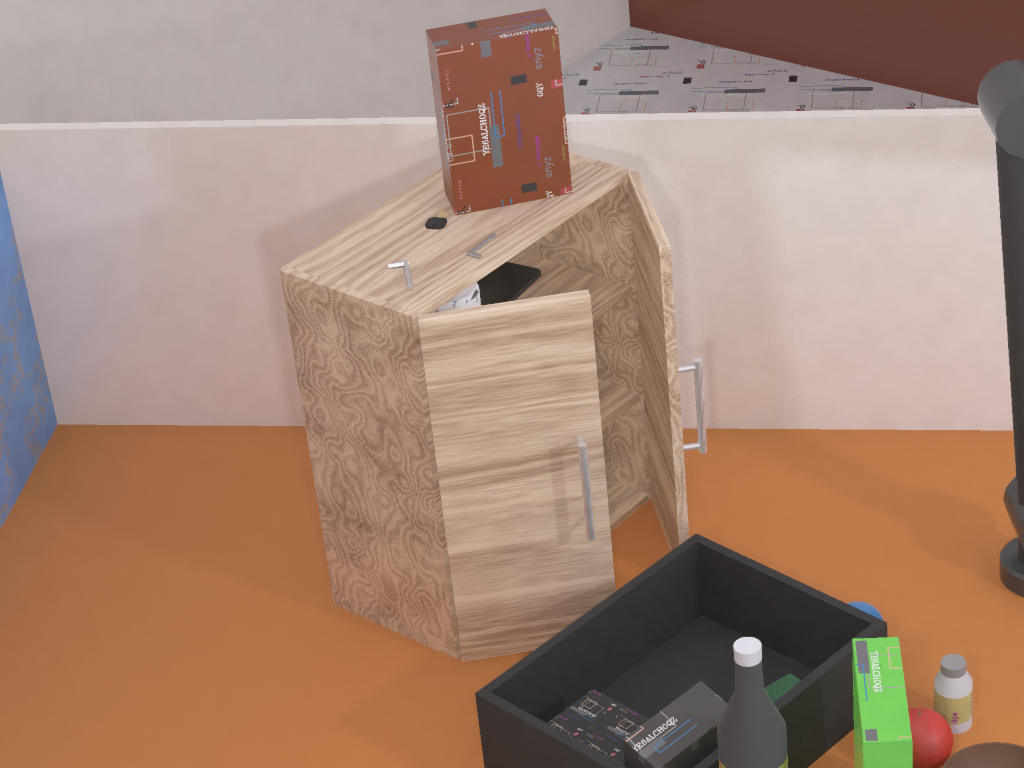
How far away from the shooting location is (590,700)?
293.3 centimetres

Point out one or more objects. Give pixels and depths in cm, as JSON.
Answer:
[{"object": "key", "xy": [436, 221], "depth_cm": 304.2}, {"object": "box", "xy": [500, 111], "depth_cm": 299.7}]

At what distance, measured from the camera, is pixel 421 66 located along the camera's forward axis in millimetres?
5946

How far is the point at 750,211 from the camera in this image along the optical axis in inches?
130.79

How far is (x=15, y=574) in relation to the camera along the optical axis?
132.82 inches

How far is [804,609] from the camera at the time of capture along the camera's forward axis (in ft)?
9.839

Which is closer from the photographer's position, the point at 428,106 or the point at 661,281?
the point at 661,281

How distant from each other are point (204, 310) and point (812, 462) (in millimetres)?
901

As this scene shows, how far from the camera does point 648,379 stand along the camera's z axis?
3222 mm

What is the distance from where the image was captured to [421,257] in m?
2.974

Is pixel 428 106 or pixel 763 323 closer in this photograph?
pixel 763 323

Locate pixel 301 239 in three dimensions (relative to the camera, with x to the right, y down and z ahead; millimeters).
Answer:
(-297, -204, 3452)

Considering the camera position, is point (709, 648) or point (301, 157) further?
point (301, 157)

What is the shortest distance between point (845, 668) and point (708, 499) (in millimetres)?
537

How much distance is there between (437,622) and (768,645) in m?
0.421

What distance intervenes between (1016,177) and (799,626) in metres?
0.618

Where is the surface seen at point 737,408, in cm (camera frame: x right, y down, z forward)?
(32.3, 3.5, 349.7)

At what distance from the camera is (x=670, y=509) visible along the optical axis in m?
3.209
